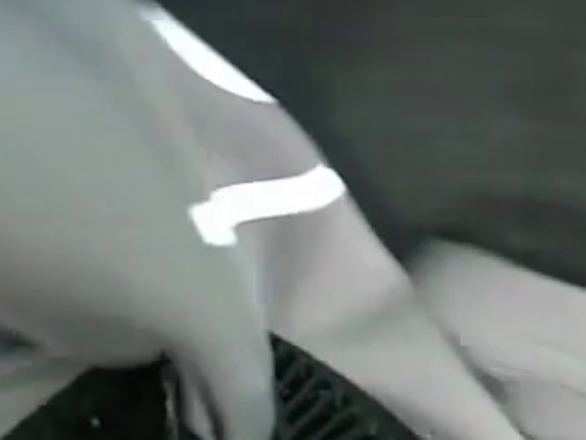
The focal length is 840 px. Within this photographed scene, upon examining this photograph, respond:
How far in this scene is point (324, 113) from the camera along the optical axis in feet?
0.459

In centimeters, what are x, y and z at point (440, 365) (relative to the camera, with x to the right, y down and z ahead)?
(2.6, 2.5, 14.9)

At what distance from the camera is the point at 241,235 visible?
13.5 centimetres

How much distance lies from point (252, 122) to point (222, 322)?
32mm

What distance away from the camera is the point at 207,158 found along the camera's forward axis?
0.133m

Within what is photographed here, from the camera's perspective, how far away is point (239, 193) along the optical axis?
0.135m

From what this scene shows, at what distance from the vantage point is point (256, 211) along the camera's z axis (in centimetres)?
13.6

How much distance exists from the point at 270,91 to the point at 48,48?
0.115ft

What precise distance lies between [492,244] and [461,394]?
27 mm

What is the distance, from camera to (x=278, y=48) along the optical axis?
0.443 ft

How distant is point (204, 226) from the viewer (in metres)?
0.130

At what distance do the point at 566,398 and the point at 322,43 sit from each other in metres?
0.076

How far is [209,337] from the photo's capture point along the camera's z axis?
4.92 inches

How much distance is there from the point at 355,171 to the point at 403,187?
0.010 m

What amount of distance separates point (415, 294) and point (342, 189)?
2.4cm

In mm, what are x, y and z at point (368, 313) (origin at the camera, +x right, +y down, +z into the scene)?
(13, 16, 146)

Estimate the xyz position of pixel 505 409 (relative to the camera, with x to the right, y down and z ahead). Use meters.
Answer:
(0.038, 0.034, 0.155)

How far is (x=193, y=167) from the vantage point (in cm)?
13.2
